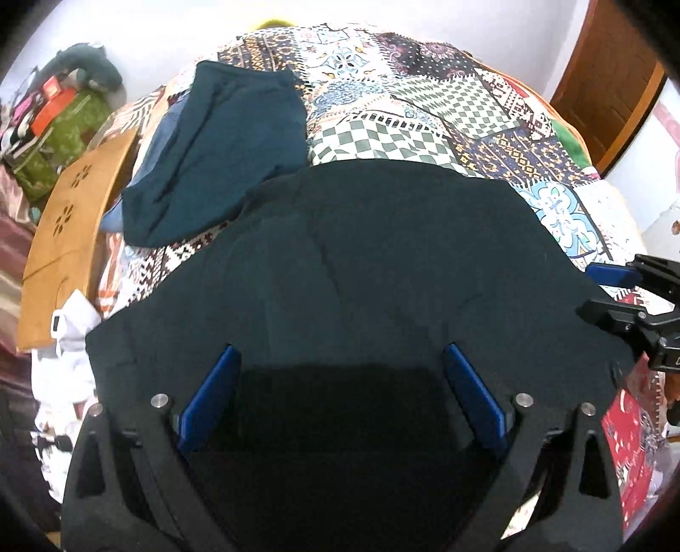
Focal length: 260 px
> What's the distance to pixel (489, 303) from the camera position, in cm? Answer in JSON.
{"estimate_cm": 12.7}
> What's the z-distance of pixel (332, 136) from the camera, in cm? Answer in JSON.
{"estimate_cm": 23.6}
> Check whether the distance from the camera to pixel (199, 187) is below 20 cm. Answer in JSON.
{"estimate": false}
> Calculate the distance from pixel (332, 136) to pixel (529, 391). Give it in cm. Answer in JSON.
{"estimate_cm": 26.3}
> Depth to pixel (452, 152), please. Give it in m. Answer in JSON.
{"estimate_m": 0.267}
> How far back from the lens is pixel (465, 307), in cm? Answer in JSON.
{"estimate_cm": 12.6}
